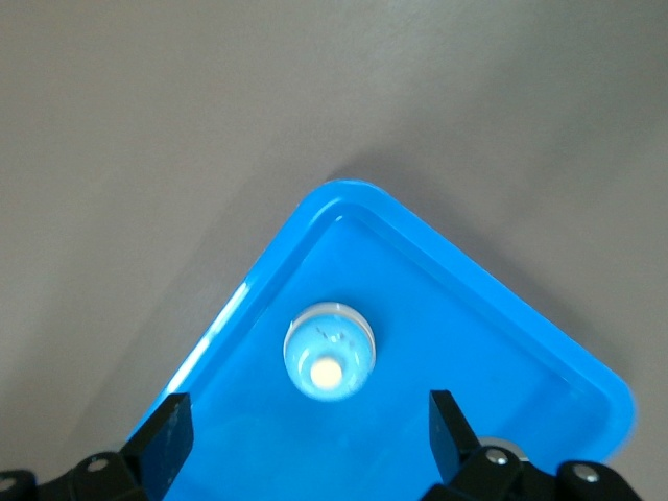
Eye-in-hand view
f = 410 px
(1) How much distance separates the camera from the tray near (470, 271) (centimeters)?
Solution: 24.8 cm
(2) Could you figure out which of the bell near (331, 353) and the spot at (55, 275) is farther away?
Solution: The spot at (55, 275)
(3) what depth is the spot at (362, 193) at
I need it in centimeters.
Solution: 24.2 cm
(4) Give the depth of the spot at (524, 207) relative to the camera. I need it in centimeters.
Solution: 27.0 cm
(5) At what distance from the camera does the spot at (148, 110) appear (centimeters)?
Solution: 27.3 cm
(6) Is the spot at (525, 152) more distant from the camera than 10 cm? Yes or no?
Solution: Yes
